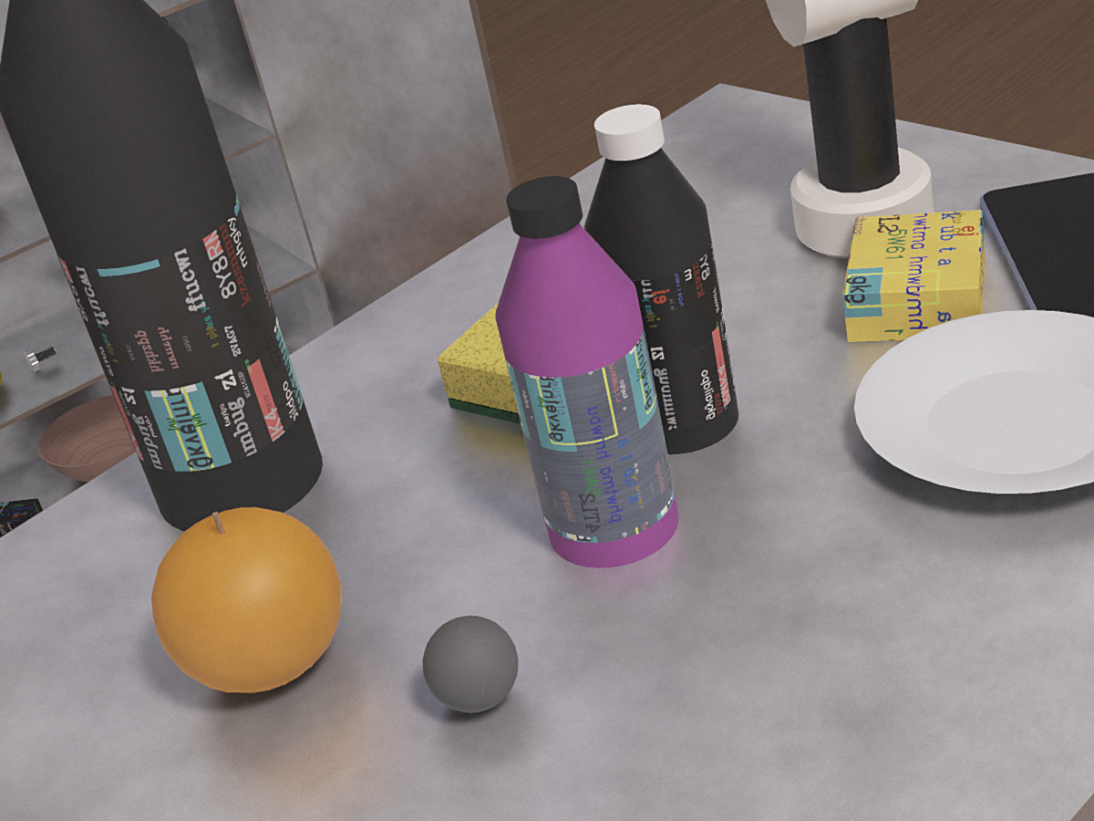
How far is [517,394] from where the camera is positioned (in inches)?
29.38

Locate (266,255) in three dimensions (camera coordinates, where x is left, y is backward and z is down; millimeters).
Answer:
(374, -2283, -206)

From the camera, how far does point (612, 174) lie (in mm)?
777

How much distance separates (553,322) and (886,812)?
0.235 meters

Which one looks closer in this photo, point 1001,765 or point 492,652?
point 1001,765

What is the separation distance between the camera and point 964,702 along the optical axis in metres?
0.668

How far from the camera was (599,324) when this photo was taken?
2.338 ft

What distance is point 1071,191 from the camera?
961 millimetres

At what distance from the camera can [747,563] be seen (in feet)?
2.501

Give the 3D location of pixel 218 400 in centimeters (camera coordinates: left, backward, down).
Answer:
(15.7, -81.9, -0.5)

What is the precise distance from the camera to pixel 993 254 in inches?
36.93

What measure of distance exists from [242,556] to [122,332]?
14.5 centimetres

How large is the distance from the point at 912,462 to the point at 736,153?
1.243 feet

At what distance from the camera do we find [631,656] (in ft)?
2.384

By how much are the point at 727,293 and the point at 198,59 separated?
1.434 meters

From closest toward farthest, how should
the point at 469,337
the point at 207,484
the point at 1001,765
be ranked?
the point at 1001,765 → the point at 207,484 → the point at 469,337

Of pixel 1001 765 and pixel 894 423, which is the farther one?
pixel 894 423
